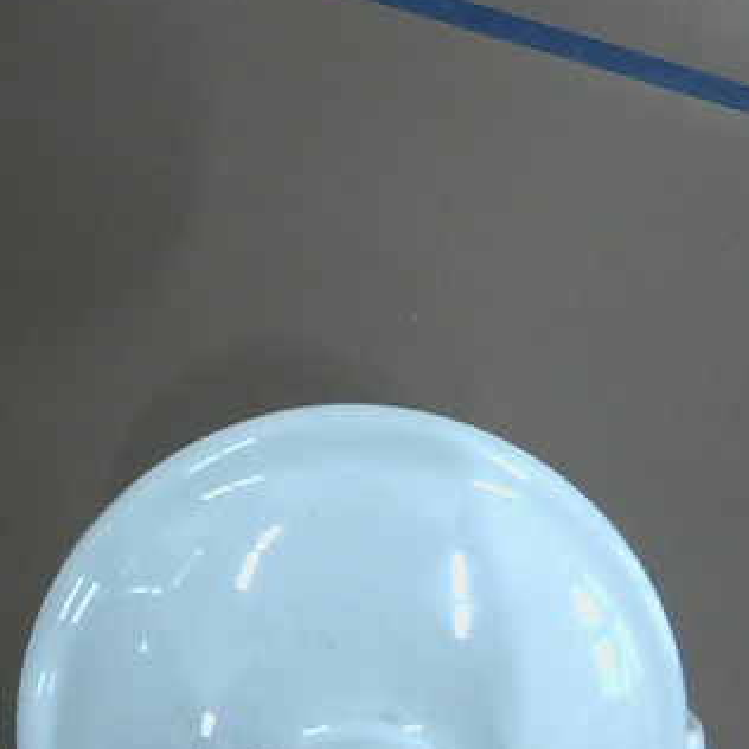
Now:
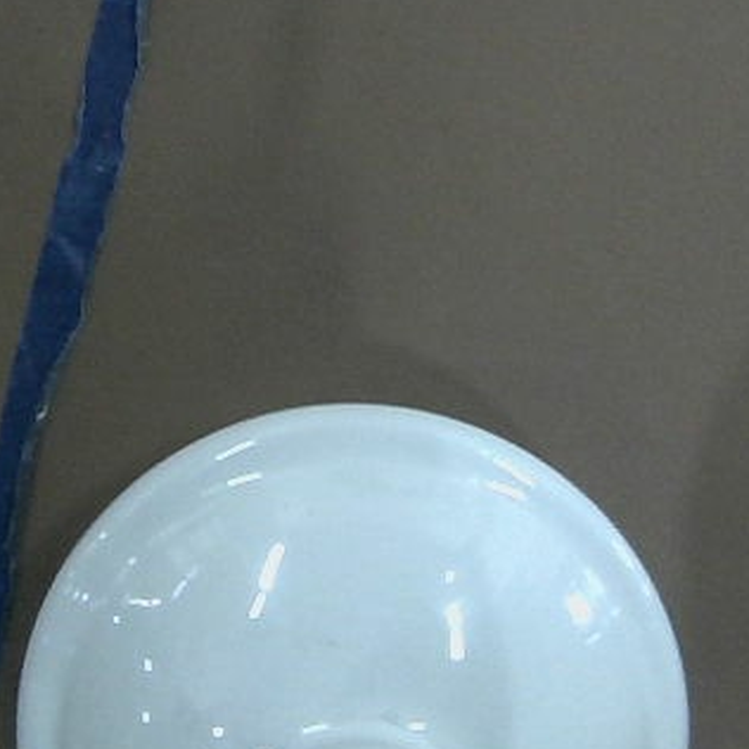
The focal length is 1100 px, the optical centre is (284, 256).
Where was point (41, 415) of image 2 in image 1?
out of view
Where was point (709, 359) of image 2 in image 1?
[112, 425]
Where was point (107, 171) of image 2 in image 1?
out of view
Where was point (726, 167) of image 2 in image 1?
[122, 329]
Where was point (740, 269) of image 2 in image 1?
[128, 380]
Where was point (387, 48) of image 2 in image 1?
out of view
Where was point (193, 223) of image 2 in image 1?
out of view
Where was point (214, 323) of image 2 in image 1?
out of view
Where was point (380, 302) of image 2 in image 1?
out of view
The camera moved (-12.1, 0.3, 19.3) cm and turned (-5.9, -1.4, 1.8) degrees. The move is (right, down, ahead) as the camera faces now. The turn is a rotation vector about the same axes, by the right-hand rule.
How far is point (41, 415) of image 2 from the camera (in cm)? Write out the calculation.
In image 1: out of view, so can't triangulate
Estimated depth ≈ 18.6 cm
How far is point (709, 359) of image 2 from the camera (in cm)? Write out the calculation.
In image 1: (112, 425)
Lens distortion: small
Without the rotation = (112, 425) rotated by (5.9, 1.4, -1.8) degrees = (145, 315)
Shift in x = 145 − 709 = -564 px
Pixels from centre = 145 − 284 = -139 px
Depth = (focal length × move right − pixels from centre × move ahead) ÷ shift = (1100 × (-12.1) − (-139) × 19.3) ÷ (-564) = (-13310 − (-2682.7)) ÷ (-564) = -10627.3 ÷ (-564) = 18.8 cm
